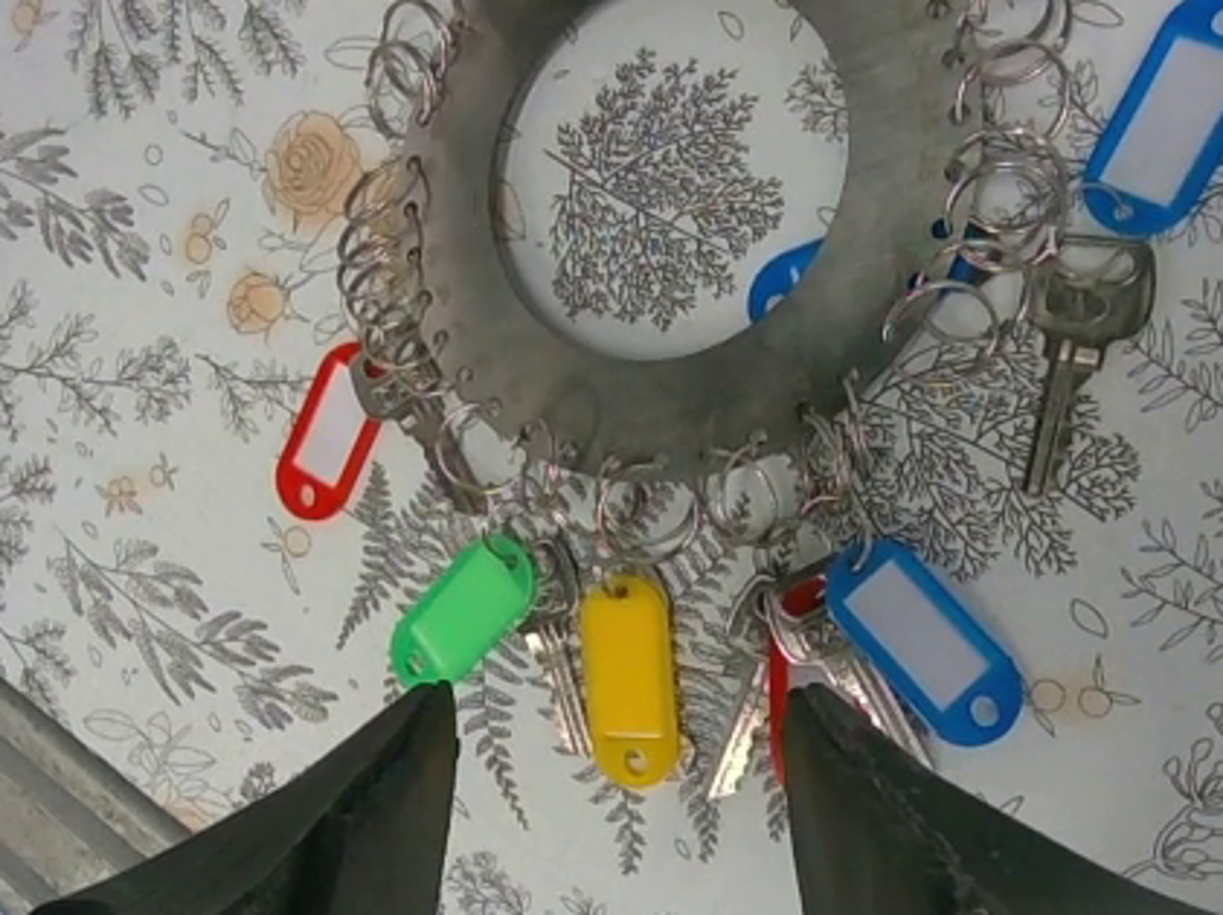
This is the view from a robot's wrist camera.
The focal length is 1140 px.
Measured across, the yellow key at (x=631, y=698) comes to 2.1 cm.
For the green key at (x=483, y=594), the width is 2.2 cm.
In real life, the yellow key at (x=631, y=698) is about 4.9 cm long.
